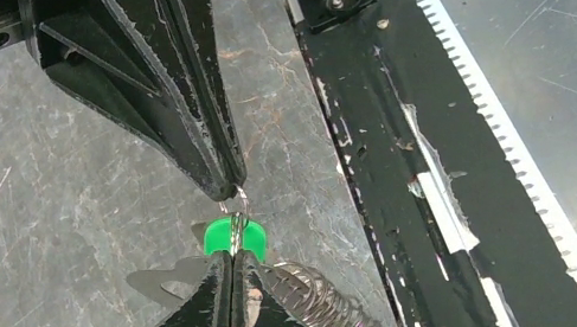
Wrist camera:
> Do you think point (245, 258) or point (520, 151) is closer to the camera? Format: JSON
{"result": "point (245, 258)"}
> distance from camera to point (465, 216)? [cm] Format: JSON
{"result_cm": 38.6}
> Let me check the distance from point (537, 311) to point (520, 151). [cm] Format: JSON
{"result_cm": 11.9}
> What's the 3D distance point (465, 216) to point (245, 258)? [cm] Format: JSON
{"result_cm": 28.5}
> Checking: how far is point (297, 200) from point (498, 89)? [cm] Format: JSON
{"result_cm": 18.2}
